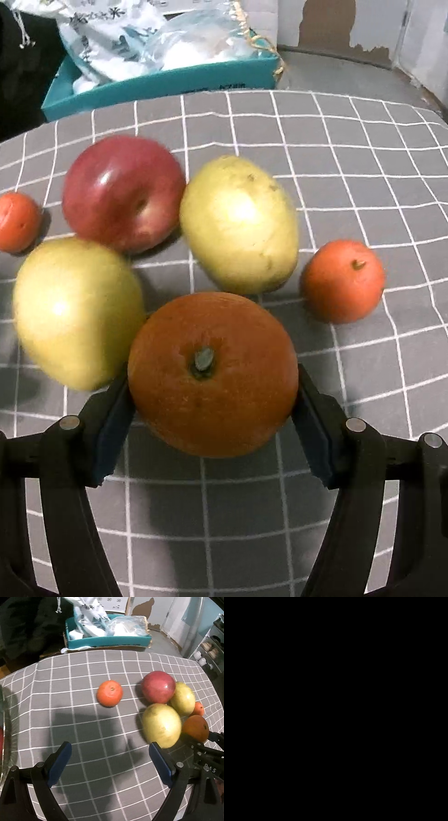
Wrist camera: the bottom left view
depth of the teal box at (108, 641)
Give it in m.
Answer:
The camera sees the teal box at (108, 641) at a depth of 0.339 m.
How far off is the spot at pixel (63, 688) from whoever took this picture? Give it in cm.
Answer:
The camera sees the spot at pixel (63, 688) at a depth of 18.8 cm.
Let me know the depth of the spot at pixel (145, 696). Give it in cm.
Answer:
Measured from the camera, the spot at pixel (145, 696) is 19.2 cm away.
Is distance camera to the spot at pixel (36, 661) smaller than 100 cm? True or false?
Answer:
true
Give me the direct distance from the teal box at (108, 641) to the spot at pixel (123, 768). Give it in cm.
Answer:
The direct distance between the teal box at (108, 641) and the spot at pixel (123, 768) works out to 39.6 cm.
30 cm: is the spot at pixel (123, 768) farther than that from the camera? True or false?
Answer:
false
